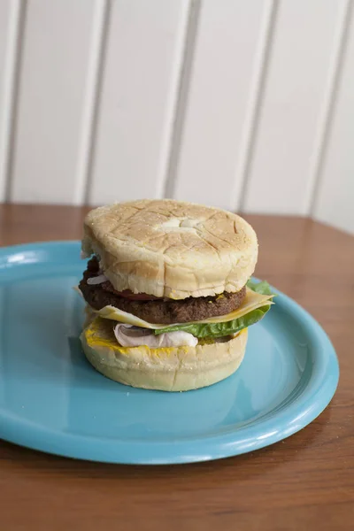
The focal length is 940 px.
| the burger physical width | 11 cm. |
| length (the bottom bun at (x=160, y=359)) | 9 cm. |
| the burger patty at (x=158, y=305) end-to-end length | 9 cm. |
